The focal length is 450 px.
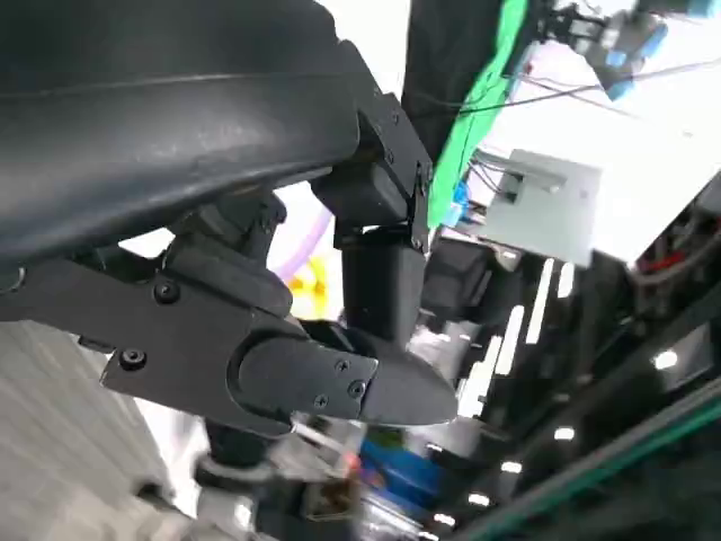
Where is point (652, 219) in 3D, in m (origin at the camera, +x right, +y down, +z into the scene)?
(1.439, -0.267, 2.210)

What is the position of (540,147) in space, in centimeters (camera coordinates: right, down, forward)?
(87.0, -62.9, 221.3)

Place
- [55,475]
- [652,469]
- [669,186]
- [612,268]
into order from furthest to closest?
[612,268] → [652,469] → [669,186] → [55,475]

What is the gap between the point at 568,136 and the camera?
6.991 ft

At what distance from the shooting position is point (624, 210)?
223.8 cm

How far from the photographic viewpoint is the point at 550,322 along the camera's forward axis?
16.804 feet

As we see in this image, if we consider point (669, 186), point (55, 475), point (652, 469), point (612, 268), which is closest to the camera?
point (55, 475)

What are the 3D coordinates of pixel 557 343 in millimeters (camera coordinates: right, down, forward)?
(2108, 789, 4894)

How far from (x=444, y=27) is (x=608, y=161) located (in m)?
1.70

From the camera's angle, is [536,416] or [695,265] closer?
[695,265]

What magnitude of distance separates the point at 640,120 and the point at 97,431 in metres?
2.53

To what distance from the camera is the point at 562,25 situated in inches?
45.37

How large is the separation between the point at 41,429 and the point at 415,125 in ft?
4.47

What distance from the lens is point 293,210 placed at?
454 mm

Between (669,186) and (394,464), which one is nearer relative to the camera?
(669,186)

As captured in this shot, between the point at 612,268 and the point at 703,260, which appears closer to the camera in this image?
the point at 703,260

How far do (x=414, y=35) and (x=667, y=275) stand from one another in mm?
3842

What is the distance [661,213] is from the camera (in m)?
2.18

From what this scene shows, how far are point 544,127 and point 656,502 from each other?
8.648 feet

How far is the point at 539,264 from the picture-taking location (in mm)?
5095

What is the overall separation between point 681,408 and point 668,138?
1858mm

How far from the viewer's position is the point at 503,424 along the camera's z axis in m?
5.31

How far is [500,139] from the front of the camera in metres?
2.27
